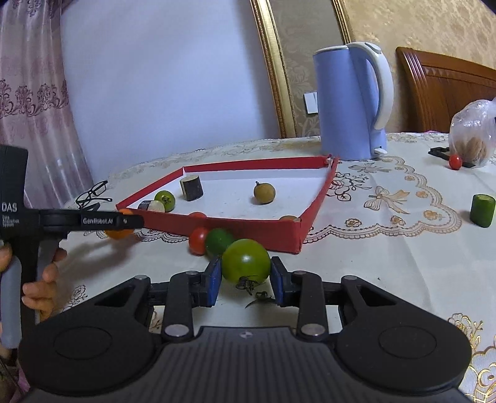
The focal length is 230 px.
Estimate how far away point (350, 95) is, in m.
0.36
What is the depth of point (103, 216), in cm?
18.6
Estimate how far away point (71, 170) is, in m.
1.15
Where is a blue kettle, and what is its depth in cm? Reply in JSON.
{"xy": [355, 94], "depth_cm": 35.7}
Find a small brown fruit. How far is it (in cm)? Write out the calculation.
Pixel: (264, 192)
Endpoints: (253, 192), (275, 194)
Span in the image = sqrt((275 - 253)^2 + (194 - 192)^2) = 22 px
Actual span: about 2.9 cm
Depth = focal length * actual span / span in the image = 230 * 2.9 / 22 = 30.3 cm
